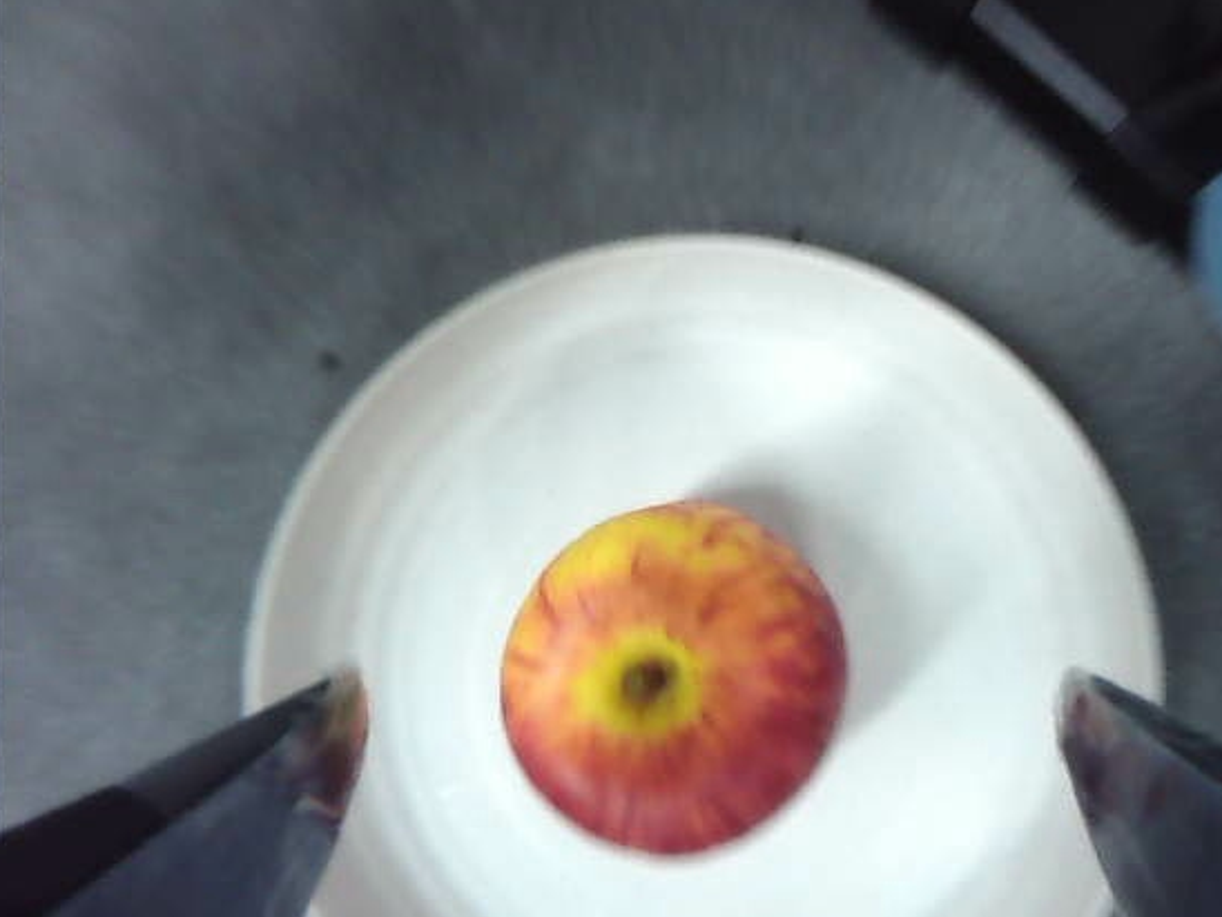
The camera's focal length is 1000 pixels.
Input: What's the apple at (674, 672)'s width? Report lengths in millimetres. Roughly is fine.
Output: 64 mm
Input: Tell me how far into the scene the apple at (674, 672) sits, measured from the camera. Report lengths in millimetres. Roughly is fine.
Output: 177 mm
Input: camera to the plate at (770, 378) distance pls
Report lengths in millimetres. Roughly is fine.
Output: 242 mm
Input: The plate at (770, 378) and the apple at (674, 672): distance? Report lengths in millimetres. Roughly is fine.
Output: 91 mm
